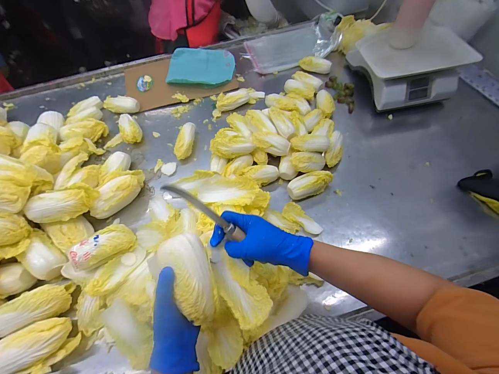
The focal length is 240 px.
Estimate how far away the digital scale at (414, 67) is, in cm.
74.9
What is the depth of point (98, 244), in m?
0.525
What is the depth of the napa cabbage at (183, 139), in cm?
74.9
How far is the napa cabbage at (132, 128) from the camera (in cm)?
78.7
